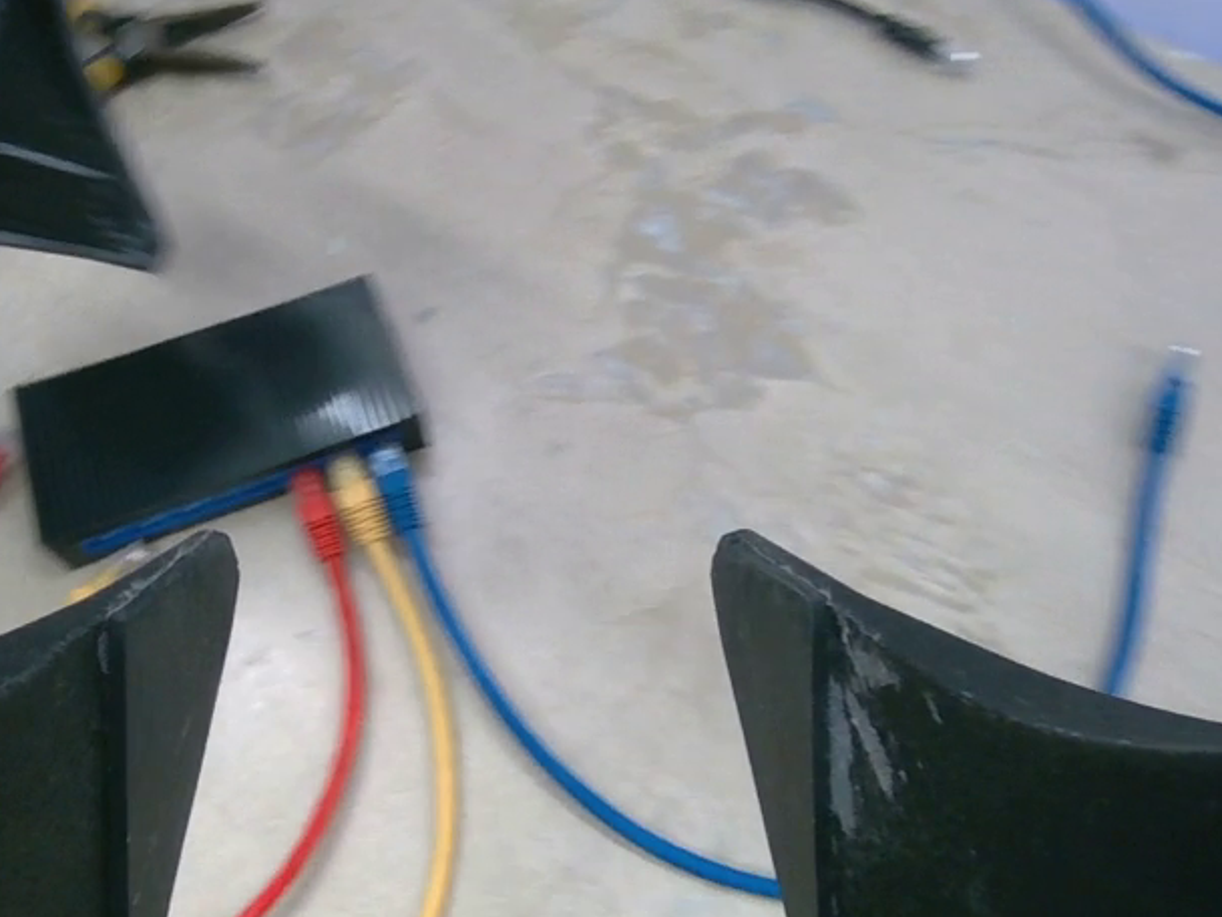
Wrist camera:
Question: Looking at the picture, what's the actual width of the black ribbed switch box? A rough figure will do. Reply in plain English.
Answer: Close to 0.07 m.

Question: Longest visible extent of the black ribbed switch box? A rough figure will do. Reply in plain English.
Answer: Estimated 0.14 m.

